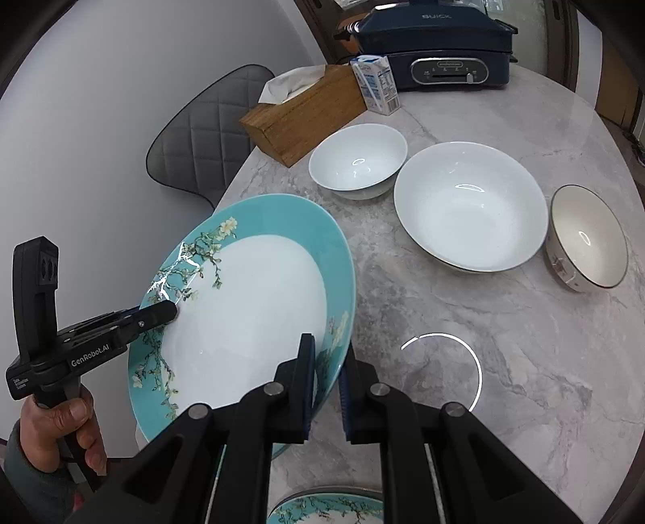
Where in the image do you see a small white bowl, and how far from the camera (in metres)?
(359, 165), 0.323 metres

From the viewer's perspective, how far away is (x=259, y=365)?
15.7cm

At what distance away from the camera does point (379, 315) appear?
24.7cm

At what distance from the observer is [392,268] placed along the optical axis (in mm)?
260

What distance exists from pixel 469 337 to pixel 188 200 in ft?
3.101

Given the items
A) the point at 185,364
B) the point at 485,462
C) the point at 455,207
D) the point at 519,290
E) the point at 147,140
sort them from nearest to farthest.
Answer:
the point at 485,462 → the point at 185,364 → the point at 519,290 → the point at 455,207 → the point at 147,140

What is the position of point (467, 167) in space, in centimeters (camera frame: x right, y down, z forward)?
(16.7, -13.1, 23.2)

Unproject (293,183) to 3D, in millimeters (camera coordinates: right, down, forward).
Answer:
(-48, -152, 369)

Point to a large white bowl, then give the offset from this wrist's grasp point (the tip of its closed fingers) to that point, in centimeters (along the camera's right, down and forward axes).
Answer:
(470, 208), offset (17.2, -12.1, 11.8)

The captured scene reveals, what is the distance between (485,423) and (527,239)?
0.602 feet

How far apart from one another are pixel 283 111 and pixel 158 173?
49.6 cm

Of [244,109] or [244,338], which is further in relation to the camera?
[244,109]

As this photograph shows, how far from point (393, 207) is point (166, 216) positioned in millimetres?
798

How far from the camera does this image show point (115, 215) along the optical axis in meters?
0.555

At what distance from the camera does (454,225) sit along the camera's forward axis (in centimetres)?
24.9

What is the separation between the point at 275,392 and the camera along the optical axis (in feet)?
0.252

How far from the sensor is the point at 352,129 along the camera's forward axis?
0.285m

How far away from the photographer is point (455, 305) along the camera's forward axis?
8.68 inches

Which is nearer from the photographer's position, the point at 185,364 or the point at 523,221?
the point at 185,364
